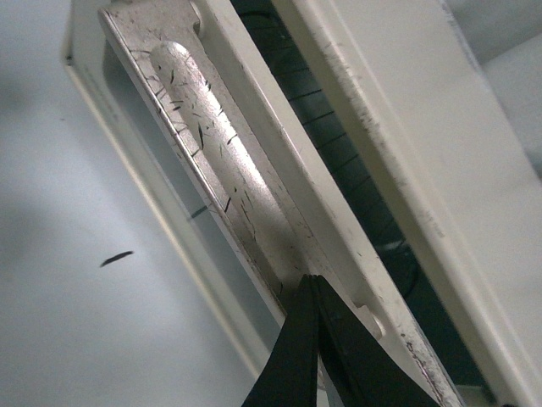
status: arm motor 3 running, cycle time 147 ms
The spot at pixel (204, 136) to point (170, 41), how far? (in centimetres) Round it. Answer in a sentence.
They're about 3 cm apart.
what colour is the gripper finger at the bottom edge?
It's black.
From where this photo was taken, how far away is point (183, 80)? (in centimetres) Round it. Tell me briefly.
10 cm or so.
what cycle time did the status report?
147 ms
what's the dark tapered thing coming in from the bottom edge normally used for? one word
Gripping
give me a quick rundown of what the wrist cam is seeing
Close, tilted view of off-white panels or rails running diagonally, with a scuffed metallic strip set along one of them. There's a dark gap between the panels on the right and a plain pale grey surface with a small dark mark on the left. A dark gripper finger pokes in from the bottom.
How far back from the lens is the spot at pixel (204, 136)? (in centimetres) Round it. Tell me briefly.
10 cm.
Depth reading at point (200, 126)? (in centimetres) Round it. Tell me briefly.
Estimated at 10 cm.
